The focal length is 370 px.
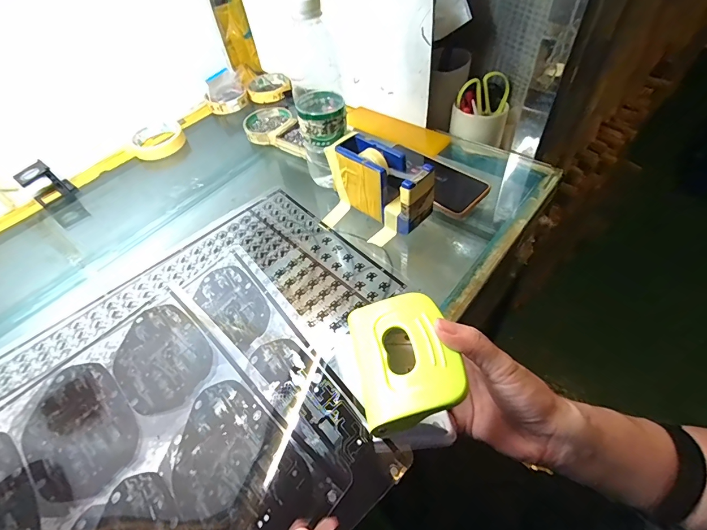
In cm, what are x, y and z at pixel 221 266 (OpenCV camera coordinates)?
(-15.8, 0.2, 44.0)

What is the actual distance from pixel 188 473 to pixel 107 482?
0.090 m

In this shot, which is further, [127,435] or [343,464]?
[127,435]

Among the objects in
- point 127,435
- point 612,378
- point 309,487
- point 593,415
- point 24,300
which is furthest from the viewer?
point 612,378

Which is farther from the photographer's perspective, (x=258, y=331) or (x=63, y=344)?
(x=63, y=344)

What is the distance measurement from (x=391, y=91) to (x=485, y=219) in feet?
0.932

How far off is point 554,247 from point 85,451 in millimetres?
1388

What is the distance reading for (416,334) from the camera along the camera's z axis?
26.6 cm

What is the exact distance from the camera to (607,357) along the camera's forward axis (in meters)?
1.282

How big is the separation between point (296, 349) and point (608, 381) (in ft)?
4.639

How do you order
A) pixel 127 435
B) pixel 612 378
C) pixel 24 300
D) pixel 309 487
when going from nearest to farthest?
pixel 309 487, pixel 127 435, pixel 24 300, pixel 612 378

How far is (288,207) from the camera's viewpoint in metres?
0.513

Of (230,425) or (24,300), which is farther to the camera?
(24,300)

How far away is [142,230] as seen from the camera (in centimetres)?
78.0

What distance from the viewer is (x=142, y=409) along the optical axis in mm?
339

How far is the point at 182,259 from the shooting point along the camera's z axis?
0.470m

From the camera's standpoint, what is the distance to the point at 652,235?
1.244 m

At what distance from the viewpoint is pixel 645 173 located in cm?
112.3

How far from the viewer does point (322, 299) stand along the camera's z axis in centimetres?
40.6

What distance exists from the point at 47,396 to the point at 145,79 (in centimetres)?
59.3

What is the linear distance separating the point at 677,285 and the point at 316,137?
1.394 m

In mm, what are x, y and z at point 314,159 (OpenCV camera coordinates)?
(-52, -143, 492)

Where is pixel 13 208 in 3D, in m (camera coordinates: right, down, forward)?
(-0.539, -0.089, 0.579)
